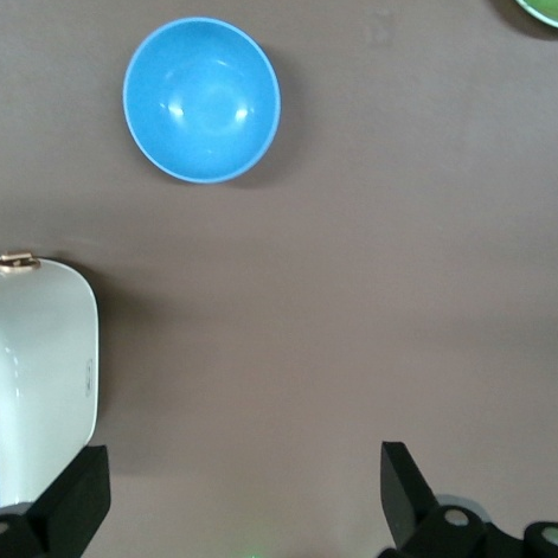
Operator: What advance is still needed to bring the fingertips level with the white toaster?
Robot: Roughly 19.0 cm.
Operator: lateral/vertical alignment correction for the blue bowl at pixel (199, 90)
Robot: Approximately 6.3 cm left and 21.7 cm up.
Operator: left/right distance from the fingertips to the white toaster
Robot: For the white toaster: 20.1 cm left.
